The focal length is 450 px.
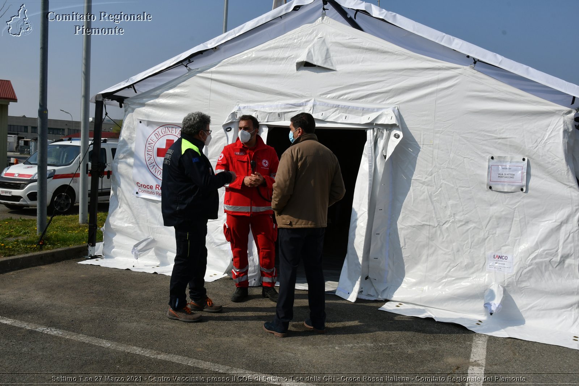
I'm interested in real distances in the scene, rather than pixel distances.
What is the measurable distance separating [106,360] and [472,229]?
3867 mm

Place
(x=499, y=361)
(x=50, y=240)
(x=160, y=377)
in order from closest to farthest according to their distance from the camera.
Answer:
(x=160, y=377) → (x=499, y=361) → (x=50, y=240)

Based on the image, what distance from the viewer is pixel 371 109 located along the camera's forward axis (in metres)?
5.33

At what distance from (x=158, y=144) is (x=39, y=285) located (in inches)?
92.4

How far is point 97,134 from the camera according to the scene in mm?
6430

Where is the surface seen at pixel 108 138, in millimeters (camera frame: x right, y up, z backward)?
(-5692, 1725, -14133)

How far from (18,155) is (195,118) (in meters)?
52.8

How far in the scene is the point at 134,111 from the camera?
6.55 meters

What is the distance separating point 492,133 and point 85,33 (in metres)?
7.61

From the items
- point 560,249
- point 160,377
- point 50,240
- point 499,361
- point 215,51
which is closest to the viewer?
point 160,377

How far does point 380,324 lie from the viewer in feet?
14.9

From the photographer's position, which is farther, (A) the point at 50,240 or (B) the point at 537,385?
(A) the point at 50,240

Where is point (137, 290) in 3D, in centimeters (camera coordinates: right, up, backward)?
(-178, -114, -528)

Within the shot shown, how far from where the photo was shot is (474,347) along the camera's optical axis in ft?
13.4

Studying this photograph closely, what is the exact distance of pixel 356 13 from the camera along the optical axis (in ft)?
17.7

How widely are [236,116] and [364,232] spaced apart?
7.26 feet

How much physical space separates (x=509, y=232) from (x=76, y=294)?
4798 millimetres

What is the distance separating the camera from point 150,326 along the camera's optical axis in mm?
4176

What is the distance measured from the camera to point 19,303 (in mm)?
4641

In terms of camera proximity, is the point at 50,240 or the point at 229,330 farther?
the point at 50,240

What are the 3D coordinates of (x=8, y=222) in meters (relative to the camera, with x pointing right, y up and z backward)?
(-5.65, -0.60, -9.05)

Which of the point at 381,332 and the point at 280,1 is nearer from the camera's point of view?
the point at 381,332

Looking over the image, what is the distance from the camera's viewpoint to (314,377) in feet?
10.9
